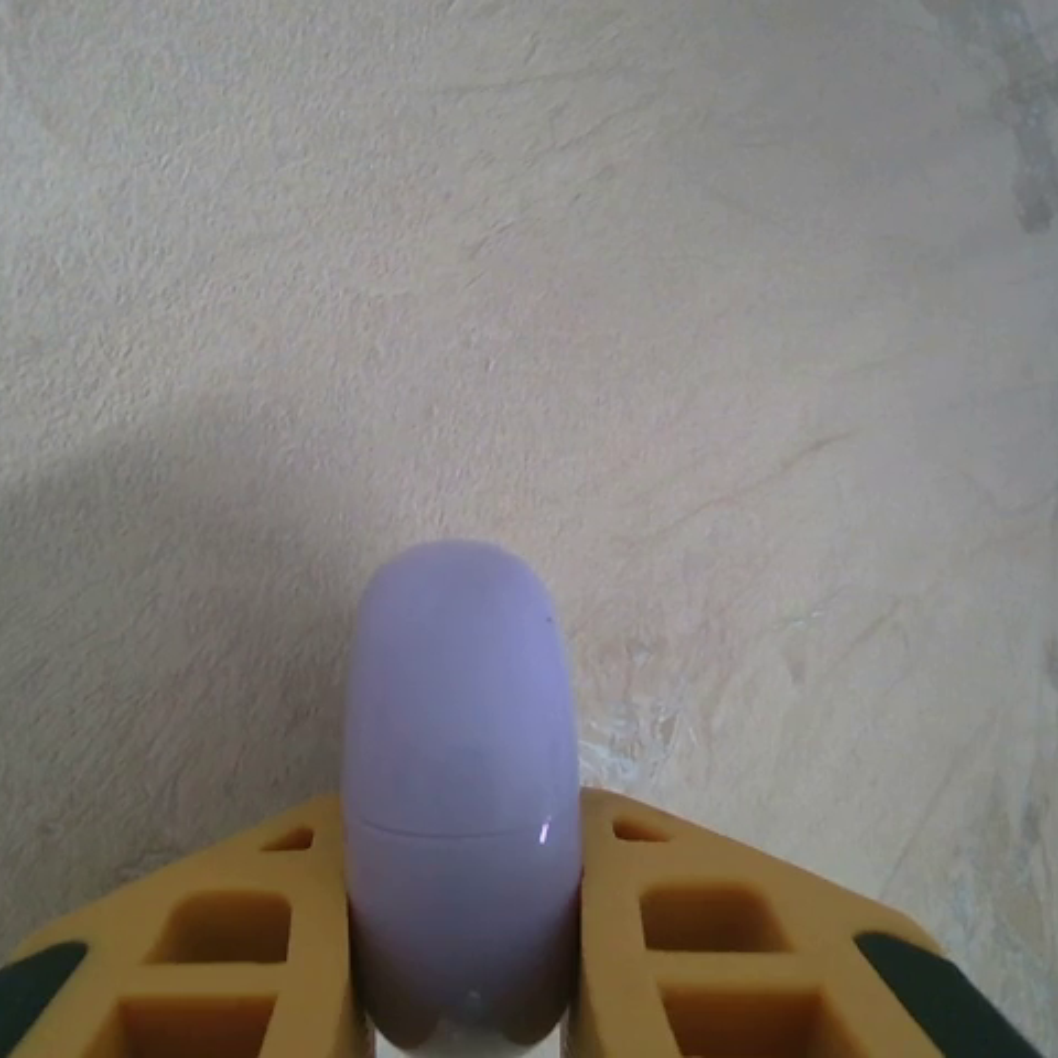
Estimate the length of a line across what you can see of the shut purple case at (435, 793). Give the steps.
Physical size ≈ 1.9 cm
Endpoints: (342, 793), (578, 793)
Size in the image = 578 - 342 = 236 px
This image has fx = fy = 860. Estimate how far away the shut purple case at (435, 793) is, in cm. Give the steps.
Distance from the camera = focal length · physical size / size in the image = 860 · 1.9 / 236 = 6.9 cm
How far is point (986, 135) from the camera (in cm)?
28.8
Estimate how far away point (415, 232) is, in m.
0.131
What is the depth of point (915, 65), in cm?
25.8
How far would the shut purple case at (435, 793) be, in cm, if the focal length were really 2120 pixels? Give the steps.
Distance from the camera = focal length · physical size / size in the image = 2120 · 1.9 / 236 = 17.1 cm
